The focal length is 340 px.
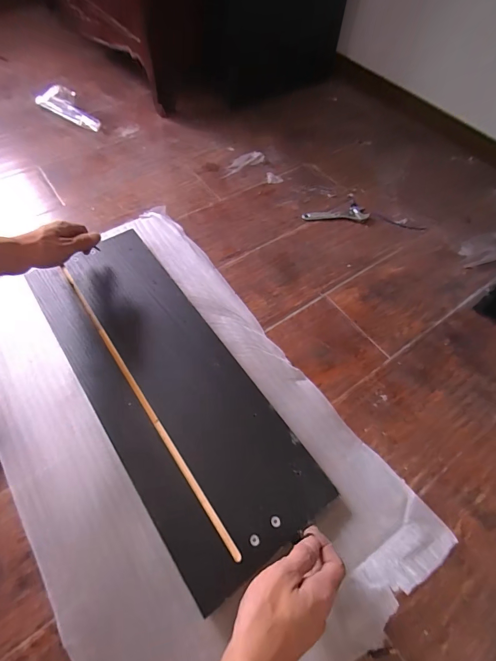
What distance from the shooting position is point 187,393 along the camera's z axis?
0.49 meters

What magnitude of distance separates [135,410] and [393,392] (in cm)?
39.6

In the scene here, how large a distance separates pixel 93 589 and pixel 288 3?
1.20 m

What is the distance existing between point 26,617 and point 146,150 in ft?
2.89

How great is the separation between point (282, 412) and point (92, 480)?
28.0 centimetres

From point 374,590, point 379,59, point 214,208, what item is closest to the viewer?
point 374,590

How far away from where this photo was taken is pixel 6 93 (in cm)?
90.0

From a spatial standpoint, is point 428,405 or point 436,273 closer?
point 428,405

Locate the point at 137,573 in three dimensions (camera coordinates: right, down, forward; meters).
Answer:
(-0.132, 0.291, 0.404)

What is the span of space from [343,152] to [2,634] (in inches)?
41.53

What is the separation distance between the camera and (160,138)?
860 mm

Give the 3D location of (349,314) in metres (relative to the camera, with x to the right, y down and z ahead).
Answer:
(0.184, -0.028, 0.608)

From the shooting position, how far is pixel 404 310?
2.010 ft

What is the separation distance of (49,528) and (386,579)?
40.9 cm

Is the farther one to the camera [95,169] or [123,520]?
[95,169]

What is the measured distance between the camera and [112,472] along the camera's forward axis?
18.18 inches

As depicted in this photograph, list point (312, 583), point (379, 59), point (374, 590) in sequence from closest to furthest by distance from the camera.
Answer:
point (312, 583), point (374, 590), point (379, 59)

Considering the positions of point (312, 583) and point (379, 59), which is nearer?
point (312, 583)

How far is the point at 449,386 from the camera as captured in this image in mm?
542

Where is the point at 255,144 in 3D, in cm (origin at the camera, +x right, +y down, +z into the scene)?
(1.9, -45.3, 82.1)

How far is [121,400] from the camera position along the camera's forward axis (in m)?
0.48

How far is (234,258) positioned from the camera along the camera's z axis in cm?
66.2

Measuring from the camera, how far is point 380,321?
1.967 feet
